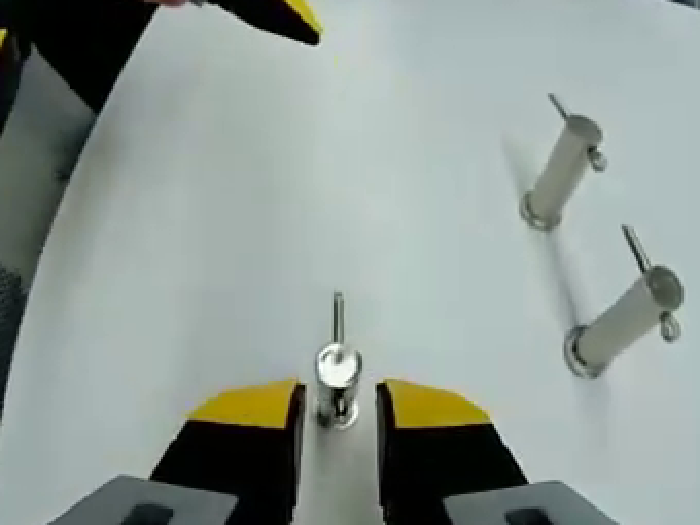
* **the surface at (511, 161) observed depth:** 9.7 in.
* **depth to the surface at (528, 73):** 11.8 in.
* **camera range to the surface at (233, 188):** 9.0 in.
